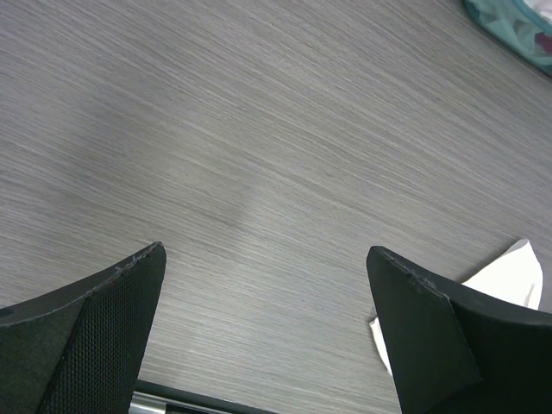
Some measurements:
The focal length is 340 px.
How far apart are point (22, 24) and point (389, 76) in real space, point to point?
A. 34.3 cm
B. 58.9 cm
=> A
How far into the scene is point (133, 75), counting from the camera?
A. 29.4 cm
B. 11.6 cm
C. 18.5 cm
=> A
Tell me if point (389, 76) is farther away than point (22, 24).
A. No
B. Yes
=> B
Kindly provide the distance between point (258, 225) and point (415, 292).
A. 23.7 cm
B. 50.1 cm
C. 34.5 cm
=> A
